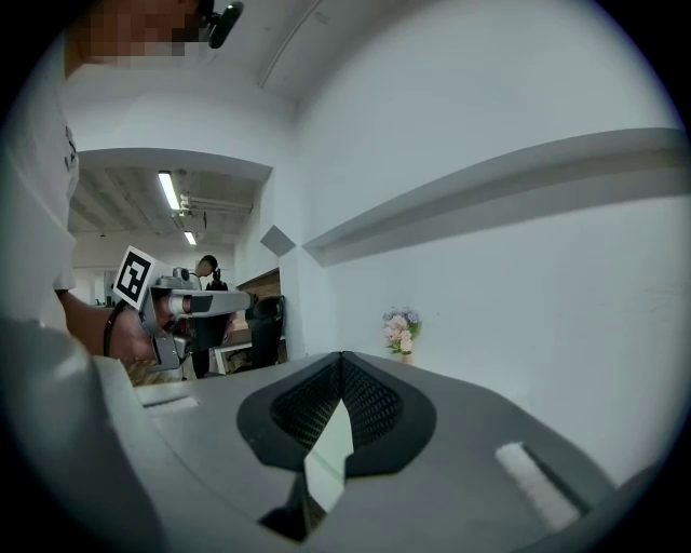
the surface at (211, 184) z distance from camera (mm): 2323
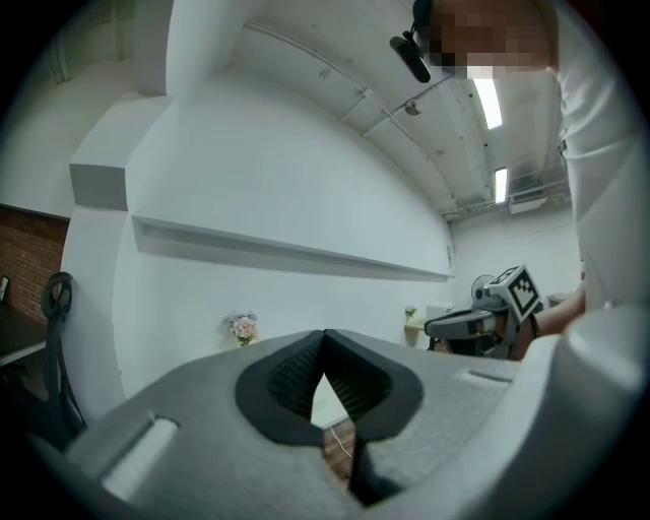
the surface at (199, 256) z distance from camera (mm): 725
